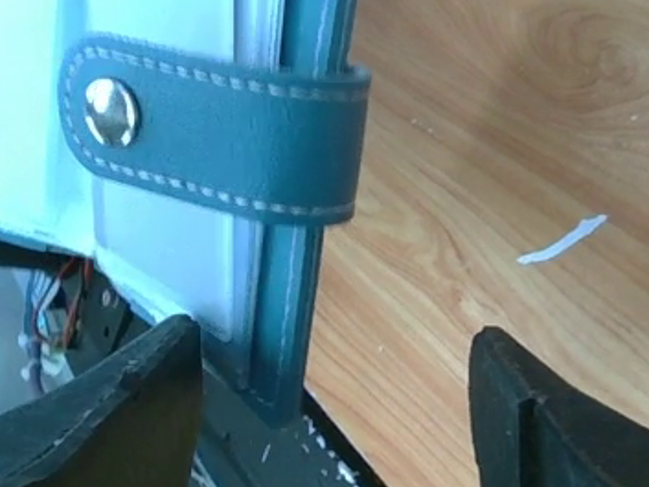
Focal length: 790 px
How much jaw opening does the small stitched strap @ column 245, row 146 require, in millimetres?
22
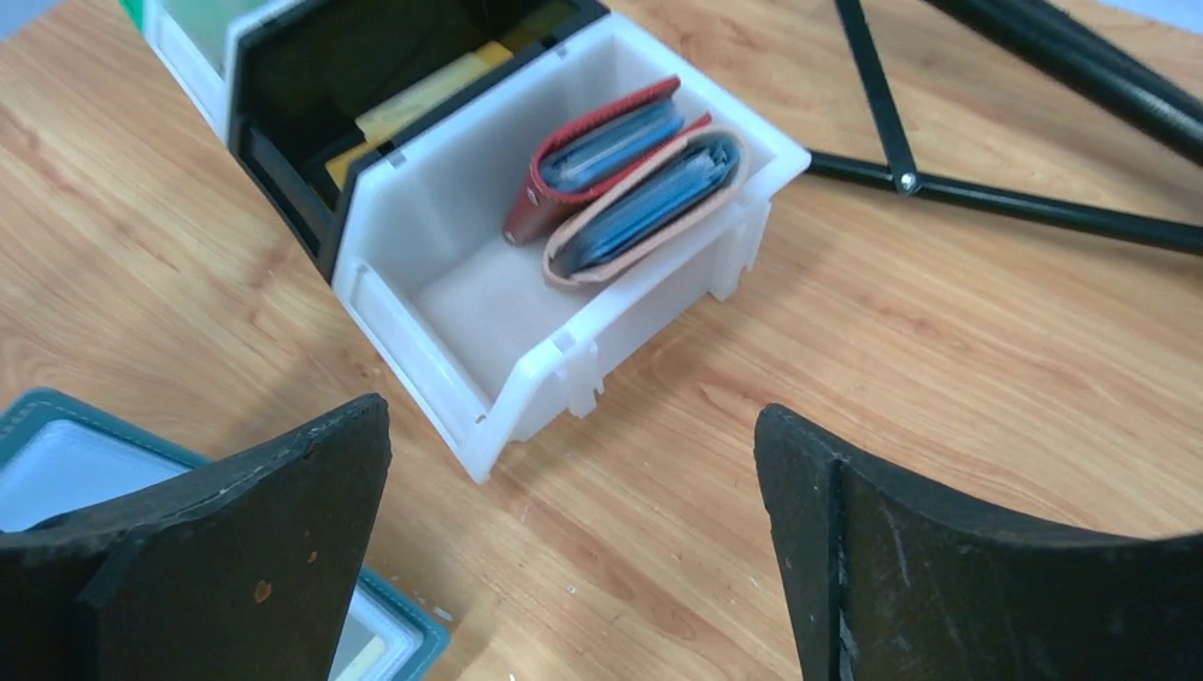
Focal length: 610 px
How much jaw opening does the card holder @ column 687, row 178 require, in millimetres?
29
